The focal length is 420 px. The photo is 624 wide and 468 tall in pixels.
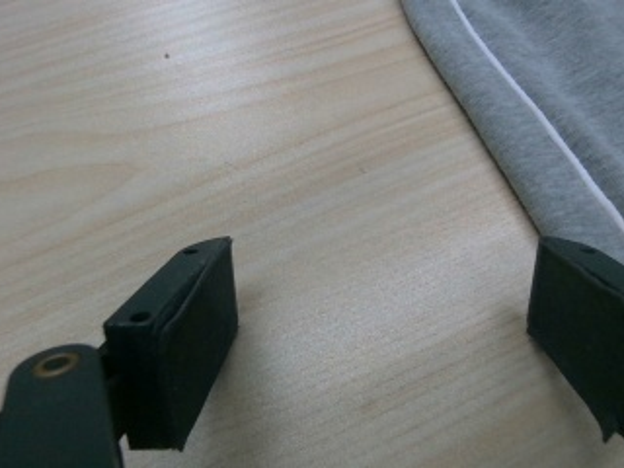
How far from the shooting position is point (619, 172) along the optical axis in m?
0.123

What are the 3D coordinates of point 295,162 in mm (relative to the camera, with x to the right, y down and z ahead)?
(-5, -22, 133)

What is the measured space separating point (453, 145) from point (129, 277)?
103 millimetres

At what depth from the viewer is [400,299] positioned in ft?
0.355

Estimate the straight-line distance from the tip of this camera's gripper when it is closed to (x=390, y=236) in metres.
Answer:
0.009

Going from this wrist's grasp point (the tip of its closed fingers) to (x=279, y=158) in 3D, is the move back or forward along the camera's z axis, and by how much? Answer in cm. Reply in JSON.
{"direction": "forward", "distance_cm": 2.2}

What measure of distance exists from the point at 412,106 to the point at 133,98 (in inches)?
3.77

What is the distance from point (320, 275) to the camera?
11.3 centimetres

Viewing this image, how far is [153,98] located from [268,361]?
10.1 cm

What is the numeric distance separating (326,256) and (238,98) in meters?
0.068

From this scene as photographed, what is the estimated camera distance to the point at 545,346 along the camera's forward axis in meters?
0.092

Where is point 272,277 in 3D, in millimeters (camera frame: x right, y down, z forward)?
(-10, 12, 114)

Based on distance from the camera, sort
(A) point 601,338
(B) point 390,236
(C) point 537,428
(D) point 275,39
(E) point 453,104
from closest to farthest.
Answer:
(A) point 601,338
(C) point 537,428
(B) point 390,236
(E) point 453,104
(D) point 275,39

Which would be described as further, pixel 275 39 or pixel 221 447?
pixel 275 39

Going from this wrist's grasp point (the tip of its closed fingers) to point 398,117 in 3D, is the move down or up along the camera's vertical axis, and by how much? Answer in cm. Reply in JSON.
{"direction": "up", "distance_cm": 4.6}

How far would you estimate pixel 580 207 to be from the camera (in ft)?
0.386

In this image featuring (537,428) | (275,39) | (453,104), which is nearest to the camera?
(537,428)

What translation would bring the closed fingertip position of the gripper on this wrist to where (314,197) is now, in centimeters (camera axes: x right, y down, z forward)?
(-1.9, -1.8, 1.4)

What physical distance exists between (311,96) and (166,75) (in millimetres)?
53

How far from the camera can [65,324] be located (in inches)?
4.38

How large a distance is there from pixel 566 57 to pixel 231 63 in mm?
125

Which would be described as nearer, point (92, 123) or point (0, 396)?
point (0, 396)

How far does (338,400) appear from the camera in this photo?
3.82 inches

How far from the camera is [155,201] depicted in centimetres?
12.9

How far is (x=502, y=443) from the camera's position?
0.089 meters

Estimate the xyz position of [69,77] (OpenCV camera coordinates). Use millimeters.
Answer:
(-86, -56, 158)
